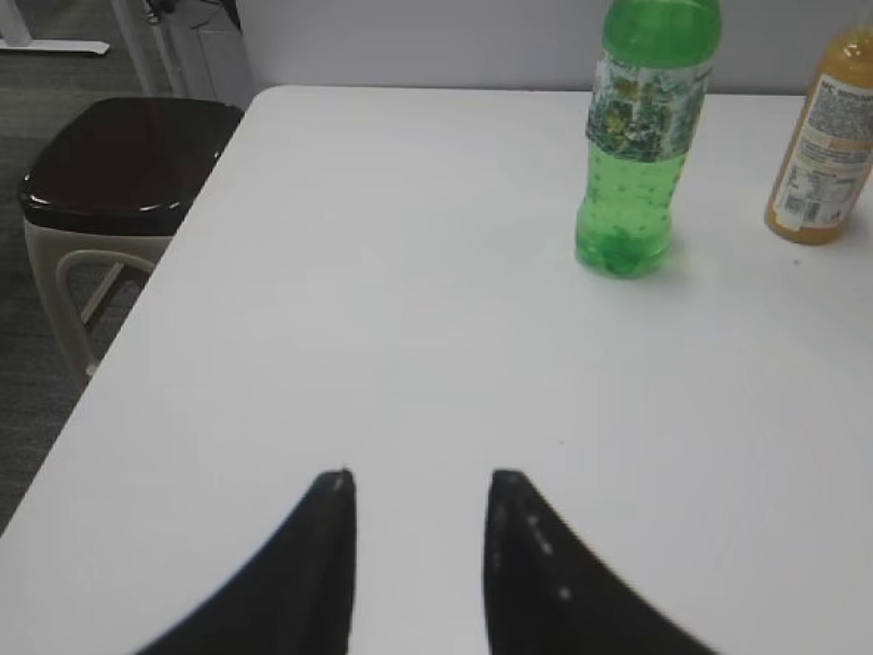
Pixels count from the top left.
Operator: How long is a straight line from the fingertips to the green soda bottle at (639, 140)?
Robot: ~33.9 cm
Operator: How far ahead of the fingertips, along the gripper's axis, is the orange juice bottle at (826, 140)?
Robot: ~35.0 cm
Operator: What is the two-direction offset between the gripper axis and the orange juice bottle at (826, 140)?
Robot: 24.8 cm right and 2.7 cm up
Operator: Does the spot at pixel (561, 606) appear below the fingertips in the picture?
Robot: yes
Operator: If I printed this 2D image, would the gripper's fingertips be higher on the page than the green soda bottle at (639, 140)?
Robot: no
